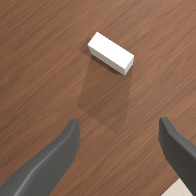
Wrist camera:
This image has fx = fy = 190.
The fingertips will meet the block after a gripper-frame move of 1.7 centimeters to the left, 3.6 centimeters up and 28.6 centimeters forward.
